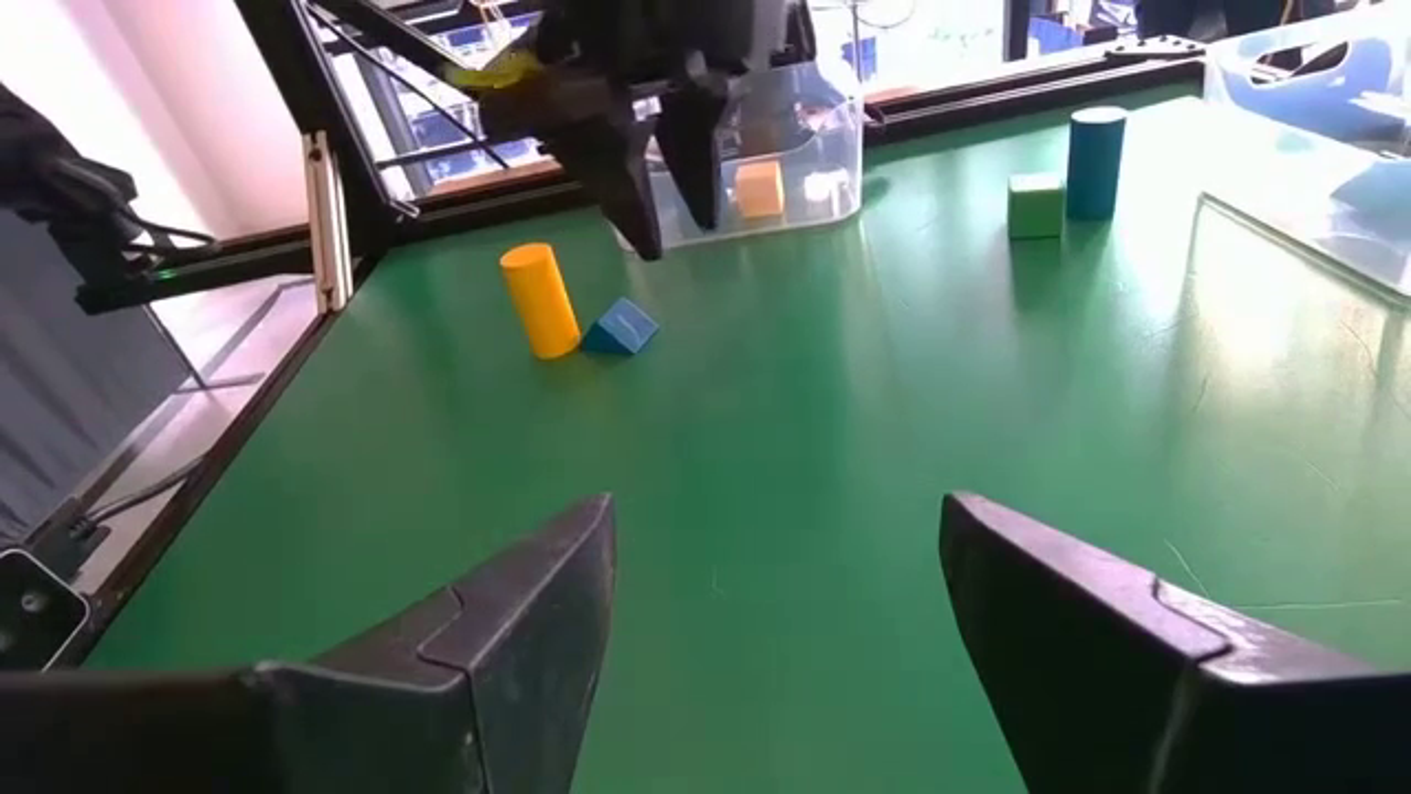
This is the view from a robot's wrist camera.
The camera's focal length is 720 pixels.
Query: Is the small green block near [1037, 188] small enough across to fit a 7 cm opening? Yes or no?
Result: Yes
Query: depth check: the orange block near [757, 175] vs the blue block near [620, 334], which is farther
Use a full sentence.
Result: Between the orange block near [757, 175] and the blue block near [620, 334], the one lying at greater depth is the orange block.
Query: Please tell me the depth of the small green block near [1037, 188] as seen from the camera. Use a full sentence.
Result: Along the camera's viewing axis, the small green block near [1037, 188] is 43.6 cm out.
Query: What's the camera depth reading for the blue cylinder? Use a full sentence.
Result: The blue cylinder lies at roughly 43.1 cm from the camera.
